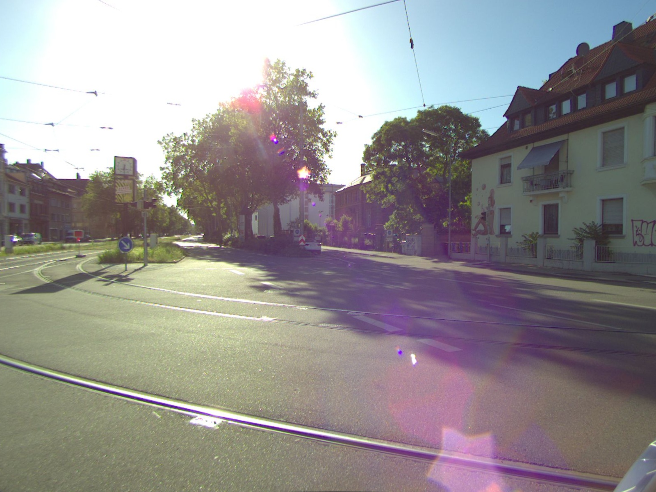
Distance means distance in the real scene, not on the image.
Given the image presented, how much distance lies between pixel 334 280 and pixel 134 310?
6.95 m

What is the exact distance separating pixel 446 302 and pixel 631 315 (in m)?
3.40

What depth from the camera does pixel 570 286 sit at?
12351mm

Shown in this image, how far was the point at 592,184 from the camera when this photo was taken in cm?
2087

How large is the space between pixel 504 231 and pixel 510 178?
364 cm

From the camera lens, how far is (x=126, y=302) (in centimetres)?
869

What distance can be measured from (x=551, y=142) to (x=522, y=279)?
1211cm

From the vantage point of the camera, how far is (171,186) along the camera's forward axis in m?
69.7

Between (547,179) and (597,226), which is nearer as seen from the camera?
(597,226)

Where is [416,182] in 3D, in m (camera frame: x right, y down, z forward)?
(6.95, -4.77, 31.66)

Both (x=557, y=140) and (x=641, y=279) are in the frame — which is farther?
(x=557, y=140)

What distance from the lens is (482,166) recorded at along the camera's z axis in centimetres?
2913

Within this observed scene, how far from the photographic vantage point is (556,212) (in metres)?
23.6

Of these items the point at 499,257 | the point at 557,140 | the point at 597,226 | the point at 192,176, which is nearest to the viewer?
the point at 597,226

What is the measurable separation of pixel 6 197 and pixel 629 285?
3319 inches

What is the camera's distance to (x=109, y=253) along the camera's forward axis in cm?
2078

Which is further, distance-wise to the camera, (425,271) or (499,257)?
(499,257)

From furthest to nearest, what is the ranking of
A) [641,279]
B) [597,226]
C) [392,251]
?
[392,251] → [597,226] → [641,279]

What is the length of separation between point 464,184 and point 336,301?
28387mm

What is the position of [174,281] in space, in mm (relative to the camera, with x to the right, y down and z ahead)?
(-4677, 1043, 12536)

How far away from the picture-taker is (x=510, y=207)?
26.9 metres

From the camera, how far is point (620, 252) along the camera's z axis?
63.8 feet

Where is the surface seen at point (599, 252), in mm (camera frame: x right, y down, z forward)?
(12681, 294, 18751)
